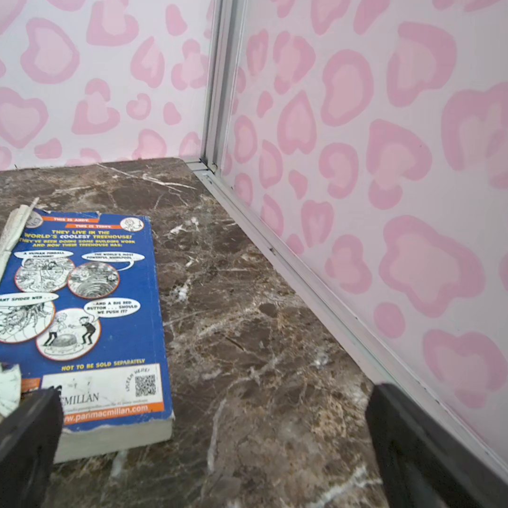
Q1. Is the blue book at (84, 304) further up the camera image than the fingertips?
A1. Yes.

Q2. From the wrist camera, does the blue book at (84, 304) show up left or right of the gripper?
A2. Left.

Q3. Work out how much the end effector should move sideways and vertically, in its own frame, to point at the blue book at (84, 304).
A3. Left: 9.1 cm, then down: 6.0 cm.

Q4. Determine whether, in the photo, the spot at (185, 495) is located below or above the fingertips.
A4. Below.

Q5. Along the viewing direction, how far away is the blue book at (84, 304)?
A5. 22.7 cm.

